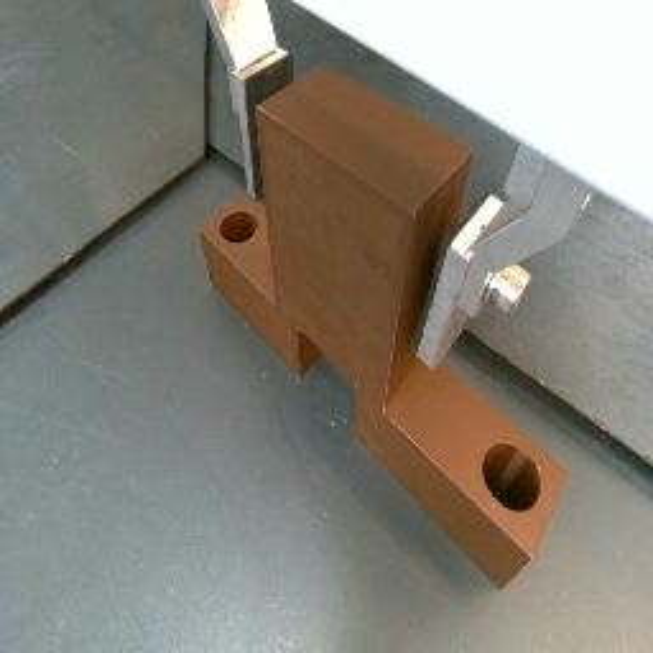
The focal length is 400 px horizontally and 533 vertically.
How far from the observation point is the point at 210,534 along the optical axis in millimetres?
161

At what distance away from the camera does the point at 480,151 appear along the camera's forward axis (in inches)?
7.71

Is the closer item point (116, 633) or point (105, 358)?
point (116, 633)

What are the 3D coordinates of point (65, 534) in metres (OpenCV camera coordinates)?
(-0.104, 0.063, 0.161)

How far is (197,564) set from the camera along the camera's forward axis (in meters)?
0.155

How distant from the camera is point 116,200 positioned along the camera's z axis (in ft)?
0.806

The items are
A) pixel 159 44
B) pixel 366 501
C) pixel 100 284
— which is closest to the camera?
pixel 366 501

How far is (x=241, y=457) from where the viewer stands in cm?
17.7

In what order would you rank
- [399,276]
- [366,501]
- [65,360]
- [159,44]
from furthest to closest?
[159,44]
[65,360]
[366,501]
[399,276]

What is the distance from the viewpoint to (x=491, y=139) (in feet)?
0.635

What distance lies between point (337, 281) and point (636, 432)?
0.447ft

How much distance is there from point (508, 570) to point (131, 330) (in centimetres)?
19.3

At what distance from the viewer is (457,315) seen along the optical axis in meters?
0.122

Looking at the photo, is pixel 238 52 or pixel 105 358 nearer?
pixel 238 52

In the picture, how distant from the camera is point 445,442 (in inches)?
5.74

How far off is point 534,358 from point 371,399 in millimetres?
85

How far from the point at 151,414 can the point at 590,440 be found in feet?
0.660

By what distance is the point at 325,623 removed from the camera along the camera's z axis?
145mm

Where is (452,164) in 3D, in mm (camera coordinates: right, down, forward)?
(36, -34, 108)

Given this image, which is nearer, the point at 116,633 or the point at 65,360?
the point at 116,633

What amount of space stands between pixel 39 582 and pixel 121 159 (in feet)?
0.593

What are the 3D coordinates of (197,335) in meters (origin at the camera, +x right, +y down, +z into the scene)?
(-0.064, 0.002, 0.210)

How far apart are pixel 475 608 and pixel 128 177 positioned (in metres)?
0.254
